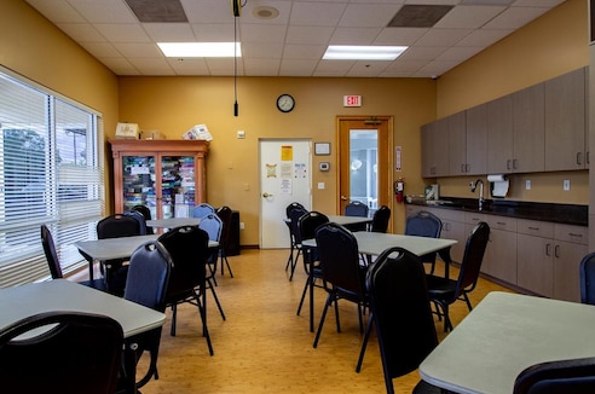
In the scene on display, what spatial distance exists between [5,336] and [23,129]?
381cm

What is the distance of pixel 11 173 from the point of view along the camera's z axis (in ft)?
10.7

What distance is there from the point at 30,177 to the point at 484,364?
4.36m

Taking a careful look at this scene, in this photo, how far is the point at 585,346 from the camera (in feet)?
3.75

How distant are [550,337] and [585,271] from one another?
0.77 m

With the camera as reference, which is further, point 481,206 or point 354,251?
point 481,206

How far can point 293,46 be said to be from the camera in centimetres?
495

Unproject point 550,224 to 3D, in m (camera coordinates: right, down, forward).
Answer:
(2.45, 0.26, 3.59)

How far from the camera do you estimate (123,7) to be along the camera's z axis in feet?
12.1

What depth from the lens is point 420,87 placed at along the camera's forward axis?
6688 mm

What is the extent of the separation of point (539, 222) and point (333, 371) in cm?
275

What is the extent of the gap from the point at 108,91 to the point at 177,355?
4.78 meters

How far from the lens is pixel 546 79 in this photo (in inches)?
172

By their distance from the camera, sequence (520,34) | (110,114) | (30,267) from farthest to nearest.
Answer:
(110,114) > (520,34) > (30,267)

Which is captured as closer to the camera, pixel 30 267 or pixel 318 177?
pixel 30 267

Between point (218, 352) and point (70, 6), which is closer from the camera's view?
point (218, 352)

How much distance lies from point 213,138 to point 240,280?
2900 millimetres

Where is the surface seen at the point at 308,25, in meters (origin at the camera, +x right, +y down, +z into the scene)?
(0.13, -2.12, 4.31)

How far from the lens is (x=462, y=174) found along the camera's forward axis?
5.55 metres

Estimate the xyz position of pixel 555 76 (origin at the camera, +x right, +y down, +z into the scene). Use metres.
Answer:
(2.89, -1.36, 4.15)

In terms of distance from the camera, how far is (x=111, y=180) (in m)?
5.67

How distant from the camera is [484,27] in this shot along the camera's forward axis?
4598mm

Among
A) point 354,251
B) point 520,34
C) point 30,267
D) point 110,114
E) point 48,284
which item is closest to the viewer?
point 48,284
